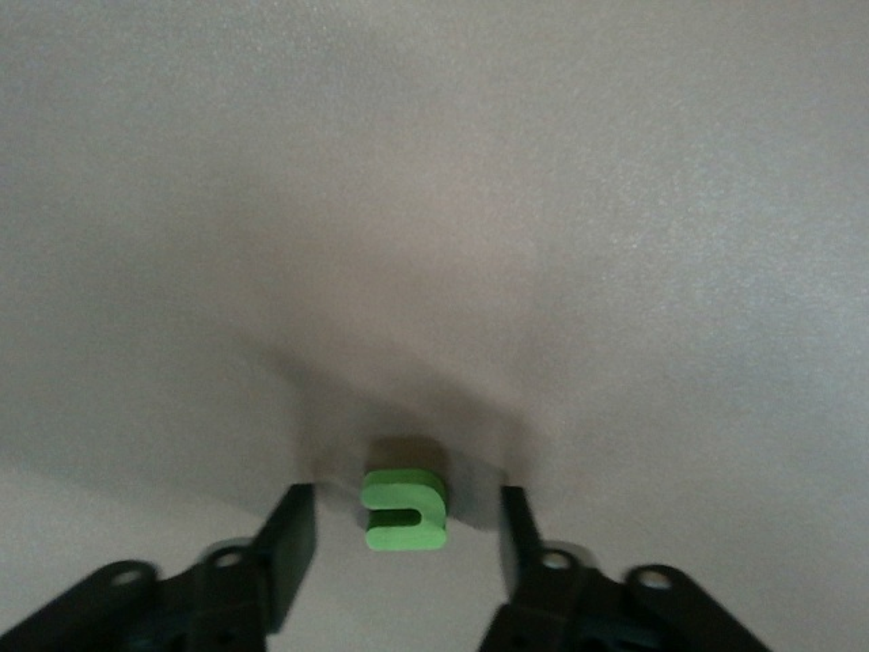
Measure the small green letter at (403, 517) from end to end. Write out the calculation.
Real size ≈ 2.4 cm
Edge pixels: (403, 469), (403, 549)
Apparent size = 549 - 469 = 80 px
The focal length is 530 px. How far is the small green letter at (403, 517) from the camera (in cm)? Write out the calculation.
Distance = focal length * real size / apparent size = 530 * 2.4 / 80 = 15.9 cm
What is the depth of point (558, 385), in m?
0.144
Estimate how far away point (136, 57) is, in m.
0.120
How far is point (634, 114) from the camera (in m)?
0.122
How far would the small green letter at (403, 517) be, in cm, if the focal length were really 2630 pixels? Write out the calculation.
Distance = focal length * real size / apparent size = 2630 * 2.4 / 80 = 78.9 cm
